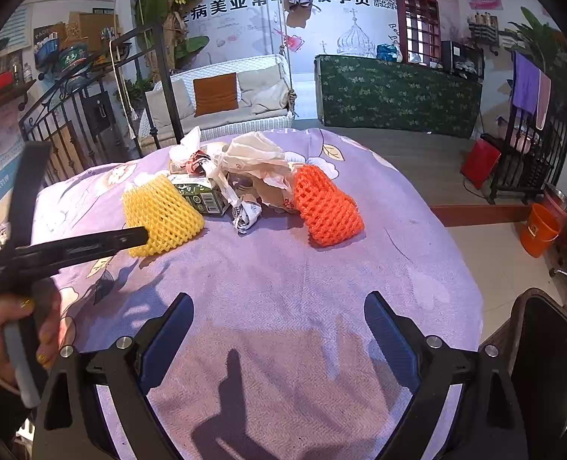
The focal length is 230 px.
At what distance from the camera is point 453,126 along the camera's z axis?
187.3 centimetres

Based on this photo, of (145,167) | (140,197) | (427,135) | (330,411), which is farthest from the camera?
(427,135)

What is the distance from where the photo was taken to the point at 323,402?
0.120m

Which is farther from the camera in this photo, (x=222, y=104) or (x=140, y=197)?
(x=222, y=104)

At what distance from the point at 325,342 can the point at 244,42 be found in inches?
109.57

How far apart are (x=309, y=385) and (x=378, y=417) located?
0.055 m

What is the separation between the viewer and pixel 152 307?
196 millimetres

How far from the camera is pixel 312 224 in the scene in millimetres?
229

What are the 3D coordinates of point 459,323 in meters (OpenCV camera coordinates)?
(0.151, 0.079, 0.143)

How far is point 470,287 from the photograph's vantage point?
16.3cm

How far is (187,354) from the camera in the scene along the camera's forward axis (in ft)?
0.508

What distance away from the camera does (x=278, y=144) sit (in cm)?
41.8

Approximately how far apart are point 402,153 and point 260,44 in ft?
6.126

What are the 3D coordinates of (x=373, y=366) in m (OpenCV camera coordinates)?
(0.064, 0.096, 0.134)

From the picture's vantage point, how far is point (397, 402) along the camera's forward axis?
11.0cm

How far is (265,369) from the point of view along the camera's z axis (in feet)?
0.473

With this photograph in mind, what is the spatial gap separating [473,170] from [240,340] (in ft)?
5.865

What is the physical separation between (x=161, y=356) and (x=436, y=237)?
0.853 ft

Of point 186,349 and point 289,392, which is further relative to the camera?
point 186,349

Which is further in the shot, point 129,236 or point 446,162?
point 446,162

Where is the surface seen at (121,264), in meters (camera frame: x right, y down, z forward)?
(-0.215, 0.044, 0.250)

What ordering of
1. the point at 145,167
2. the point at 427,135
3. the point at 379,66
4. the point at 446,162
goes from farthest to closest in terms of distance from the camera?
the point at 427,135
the point at 379,66
the point at 446,162
the point at 145,167

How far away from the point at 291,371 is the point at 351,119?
2333mm
